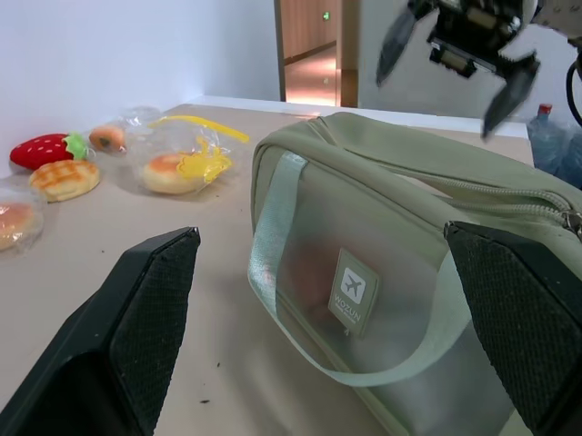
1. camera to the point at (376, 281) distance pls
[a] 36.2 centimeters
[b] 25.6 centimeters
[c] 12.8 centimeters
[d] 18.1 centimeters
[d]
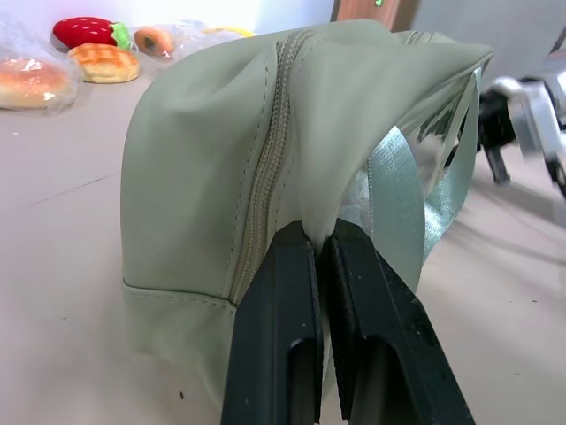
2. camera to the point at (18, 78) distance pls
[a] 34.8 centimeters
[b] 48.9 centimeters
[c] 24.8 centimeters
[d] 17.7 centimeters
[a]
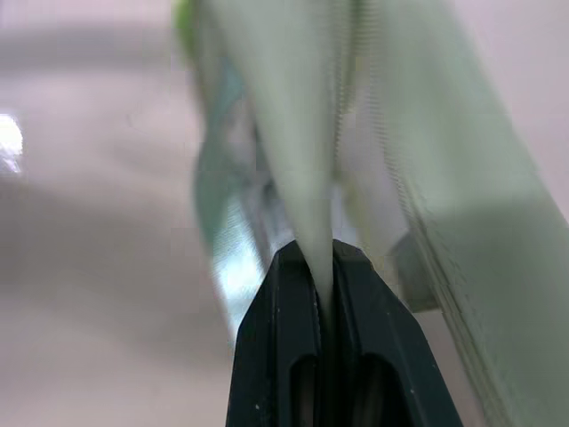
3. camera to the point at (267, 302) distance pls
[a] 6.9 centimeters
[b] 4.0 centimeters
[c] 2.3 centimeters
[a]
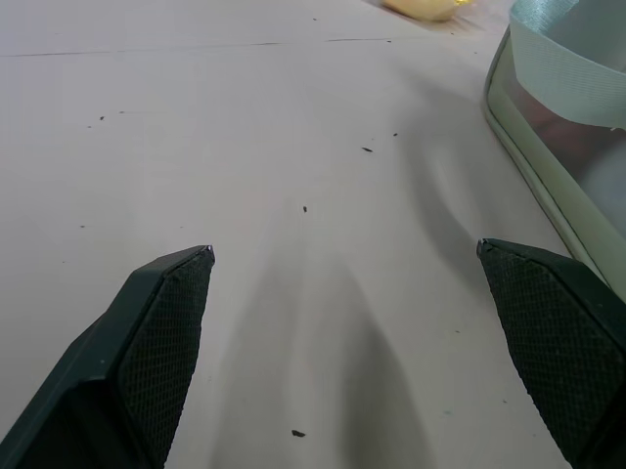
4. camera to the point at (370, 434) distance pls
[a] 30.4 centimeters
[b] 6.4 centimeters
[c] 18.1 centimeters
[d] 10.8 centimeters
[d]
